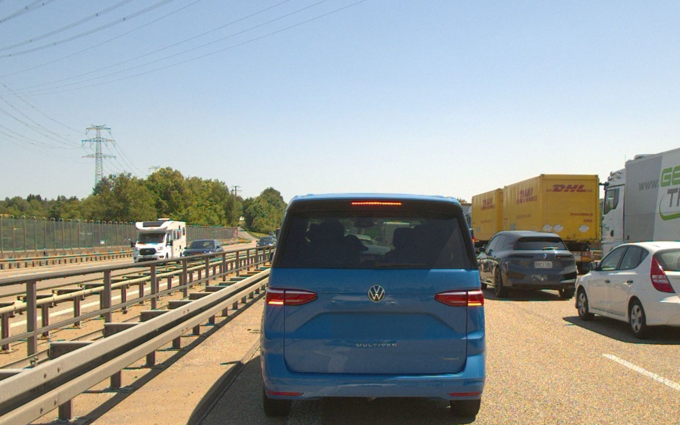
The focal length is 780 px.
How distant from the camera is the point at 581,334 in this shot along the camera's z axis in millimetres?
12303

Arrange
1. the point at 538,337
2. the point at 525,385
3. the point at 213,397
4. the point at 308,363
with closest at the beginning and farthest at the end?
the point at 308,363, the point at 213,397, the point at 525,385, the point at 538,337

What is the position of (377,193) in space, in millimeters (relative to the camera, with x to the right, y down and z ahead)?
(324, -155, 6613)

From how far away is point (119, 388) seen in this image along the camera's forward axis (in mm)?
7413

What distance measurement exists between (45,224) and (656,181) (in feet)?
175

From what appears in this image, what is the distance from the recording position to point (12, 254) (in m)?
56.0

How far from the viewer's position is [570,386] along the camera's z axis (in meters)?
8.03

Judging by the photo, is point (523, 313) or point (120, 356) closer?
point (120, 356)

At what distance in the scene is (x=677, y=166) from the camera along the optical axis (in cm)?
1881

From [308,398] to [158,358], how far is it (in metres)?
3.31

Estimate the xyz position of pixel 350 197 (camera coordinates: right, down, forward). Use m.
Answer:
(0.08, -0.11, 6.05)

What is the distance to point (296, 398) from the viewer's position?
5959mm

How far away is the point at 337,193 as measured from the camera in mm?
6770

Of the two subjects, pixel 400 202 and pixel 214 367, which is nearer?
pixel 400 202

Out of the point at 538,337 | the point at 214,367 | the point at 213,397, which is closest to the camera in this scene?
the point at 213,397

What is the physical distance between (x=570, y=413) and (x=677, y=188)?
1360 cm

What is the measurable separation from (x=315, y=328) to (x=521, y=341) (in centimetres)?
629

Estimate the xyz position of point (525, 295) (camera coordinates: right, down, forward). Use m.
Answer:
(4.85, 2.08, 20.12)

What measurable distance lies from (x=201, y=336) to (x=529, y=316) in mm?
7046

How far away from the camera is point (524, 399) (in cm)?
734

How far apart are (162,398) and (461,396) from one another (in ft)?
9.28

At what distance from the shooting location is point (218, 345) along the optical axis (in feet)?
34.6

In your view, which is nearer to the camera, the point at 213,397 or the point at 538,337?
the point at 213,397
